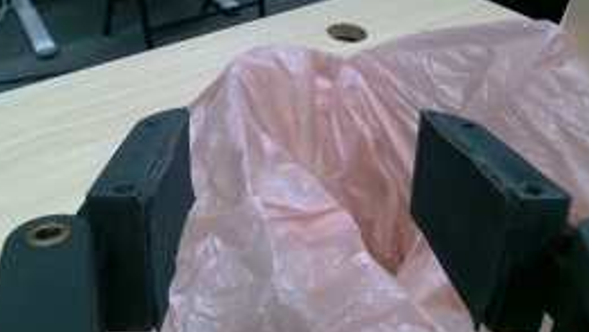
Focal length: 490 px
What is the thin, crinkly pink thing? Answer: A plastic bag
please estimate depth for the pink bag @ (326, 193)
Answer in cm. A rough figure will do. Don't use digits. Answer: Twenty-one centimetres
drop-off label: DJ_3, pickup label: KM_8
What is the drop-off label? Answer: DJ_3
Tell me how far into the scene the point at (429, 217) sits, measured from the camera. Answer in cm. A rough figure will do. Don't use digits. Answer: Ten centimetres
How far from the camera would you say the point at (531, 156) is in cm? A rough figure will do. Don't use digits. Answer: Eighteen centimetres
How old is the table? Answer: Can't tell from the photo
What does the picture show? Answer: A crinkled pink plastic bag sits on a light wood-look table between two black gripper fingers.
